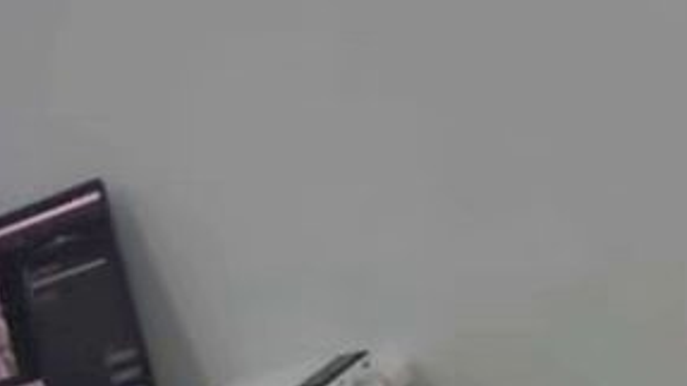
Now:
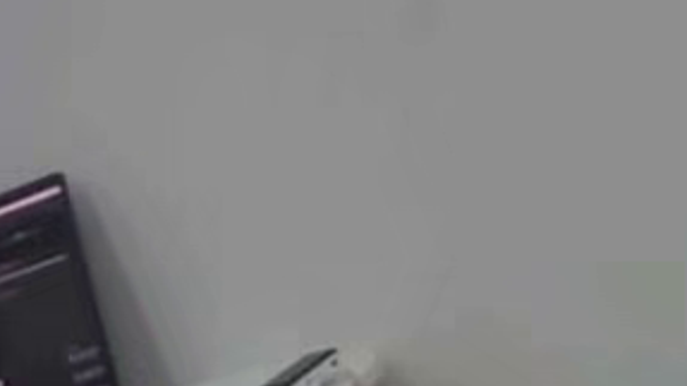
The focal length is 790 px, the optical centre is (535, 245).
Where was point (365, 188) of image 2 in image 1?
[396, 194]
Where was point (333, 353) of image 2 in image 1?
[365, 355]
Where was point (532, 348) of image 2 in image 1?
[559, 351]
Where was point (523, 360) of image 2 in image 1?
[550, 363]
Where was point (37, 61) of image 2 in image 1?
[78, 70]
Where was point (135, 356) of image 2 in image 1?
[170, 357]
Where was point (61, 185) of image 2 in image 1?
[100, 191]
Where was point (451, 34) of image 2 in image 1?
[481, 44]
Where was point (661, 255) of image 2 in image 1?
out of view
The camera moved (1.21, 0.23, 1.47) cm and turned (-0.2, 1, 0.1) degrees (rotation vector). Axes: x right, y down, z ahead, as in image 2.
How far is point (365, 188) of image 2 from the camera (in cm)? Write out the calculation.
Same point in image 1: (396, 194)
Lens distortion: small
With the camera's turn undone = (396, 194) rotated by (0.2, -1, -0.1) degrees = (382, 191)
Parallax in x = 382 - 365 = 17 px
Pixels from centre = 382 - 535 = -153 px
Depth = (focal length * move right - pixels from centre * move ahead) / parallax = (790 * 1.21 - (-153) * 1.47) / 17 = (955.9 - (-224.91)) / 17 = 1180.81 / 17 = 69.5 cm
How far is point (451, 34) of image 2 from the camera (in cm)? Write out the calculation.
Same point in image 1: (481, 44)
Lens distortion: small
With the camera's turn undone = (481, 44) rotated by (0.2, -1, -0.1) degrees = (467, 41)
Parallax in x = 467 - 451 = 16 px
Pixels from centre = 467 - 535 = -68 px
Depth = (focal length * move right - pixels from centre * move ahead) / parallax = (790 * 1.21 - (-68) * 1.47) / 16 = (955.9 - (-99.96)) / 16 = 1055.86 / 16 = 66.0 cm
